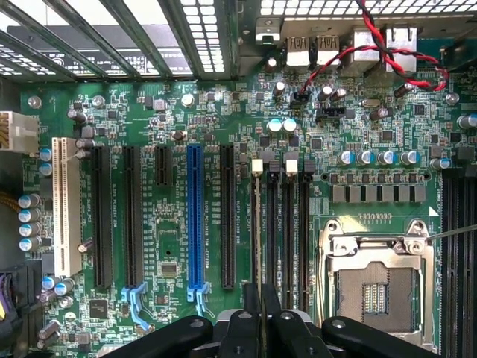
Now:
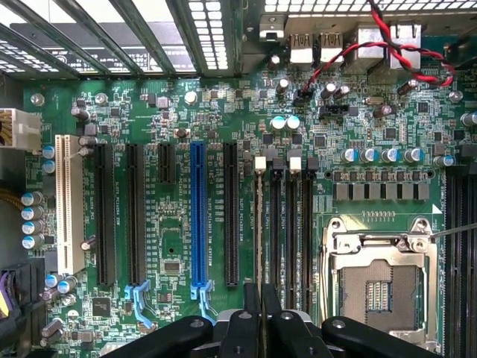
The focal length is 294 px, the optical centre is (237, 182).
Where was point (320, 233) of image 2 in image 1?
[317, 236]
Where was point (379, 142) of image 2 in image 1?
[376, 144]
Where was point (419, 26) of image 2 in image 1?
[414, 29]
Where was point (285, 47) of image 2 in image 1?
[282, 50]
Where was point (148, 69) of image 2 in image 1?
[145, 72]
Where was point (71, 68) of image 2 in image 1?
[68, 70]
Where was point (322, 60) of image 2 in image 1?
[318, 62]
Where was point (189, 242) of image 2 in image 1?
[186, 244]
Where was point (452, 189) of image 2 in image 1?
[448, 191]
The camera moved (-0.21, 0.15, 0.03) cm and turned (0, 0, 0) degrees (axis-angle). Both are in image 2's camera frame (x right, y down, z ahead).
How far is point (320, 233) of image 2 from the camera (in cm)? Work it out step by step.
Match in image 1: (317, 236)
Lens distortion: small
With the camera's turn undone = (317, 236) rotated by (0, 0, 0) degrees = (317, 236)
Shift in x = 317 - 320 = -3 px, too small to triangulate
Depth ≈ 19.2 cm
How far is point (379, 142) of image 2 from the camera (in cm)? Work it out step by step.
Match in image 1: (376, 144)
Lens distortion: small
With the camera's turn undone = (376, 144) rotated by (0, 0, 0) degrees = (376, 144)
Shift in x = 376 - 379 = -3 px, too small to triangulate
Depth ≈ 19.0 cm
